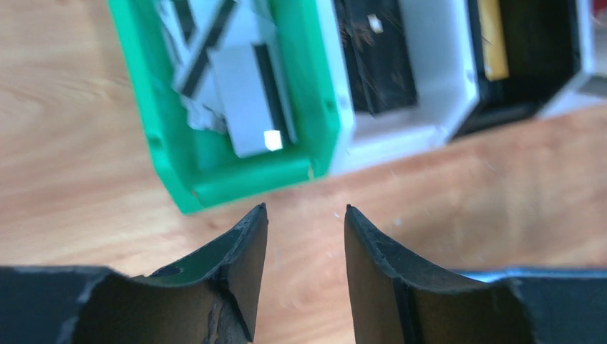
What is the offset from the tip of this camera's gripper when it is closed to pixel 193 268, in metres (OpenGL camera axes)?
(-0.027, -0.005, 0.074)

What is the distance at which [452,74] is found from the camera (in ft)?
0.826

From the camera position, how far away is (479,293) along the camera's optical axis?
0.133ft

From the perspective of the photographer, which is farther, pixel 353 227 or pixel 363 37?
pixel 363 37

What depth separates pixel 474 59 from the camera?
0.238 meters

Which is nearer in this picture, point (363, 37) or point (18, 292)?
point (18, 292)

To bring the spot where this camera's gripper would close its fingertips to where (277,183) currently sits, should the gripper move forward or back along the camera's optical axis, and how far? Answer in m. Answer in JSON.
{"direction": "forward", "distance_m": 0.095}

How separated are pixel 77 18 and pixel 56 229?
16.0 centimetres

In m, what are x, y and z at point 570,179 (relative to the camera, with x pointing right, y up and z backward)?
(0.338, -0.006, -0.395)

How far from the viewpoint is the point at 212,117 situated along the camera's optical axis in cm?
25.0

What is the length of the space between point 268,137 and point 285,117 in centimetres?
2.3

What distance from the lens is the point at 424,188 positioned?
0.330 metres

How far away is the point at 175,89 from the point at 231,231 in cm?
17.0

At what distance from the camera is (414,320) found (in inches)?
2.21

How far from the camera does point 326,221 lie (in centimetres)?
30.1

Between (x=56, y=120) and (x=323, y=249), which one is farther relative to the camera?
(x=323, y=249)

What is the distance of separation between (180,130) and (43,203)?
119 mm

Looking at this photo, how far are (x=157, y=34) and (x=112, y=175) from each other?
4.52 inches

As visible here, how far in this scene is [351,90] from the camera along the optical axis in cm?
27.5

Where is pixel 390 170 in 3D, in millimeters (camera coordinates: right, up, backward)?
(83, 4, -316)

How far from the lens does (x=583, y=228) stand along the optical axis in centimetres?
41.0

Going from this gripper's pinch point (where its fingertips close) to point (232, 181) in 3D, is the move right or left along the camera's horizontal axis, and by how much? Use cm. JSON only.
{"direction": "left", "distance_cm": 5.5}

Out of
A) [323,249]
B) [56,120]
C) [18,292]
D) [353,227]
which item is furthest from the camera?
[323,249]

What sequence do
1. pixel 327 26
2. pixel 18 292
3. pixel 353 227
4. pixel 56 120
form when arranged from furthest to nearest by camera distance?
1. pixel 56 120
2. pixel 327 26
3. pixel 353 227
4. pixel 18 292

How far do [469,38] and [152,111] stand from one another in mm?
232

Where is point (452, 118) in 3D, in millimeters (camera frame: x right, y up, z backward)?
(124, 49, -265)

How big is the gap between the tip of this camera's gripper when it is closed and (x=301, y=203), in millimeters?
143
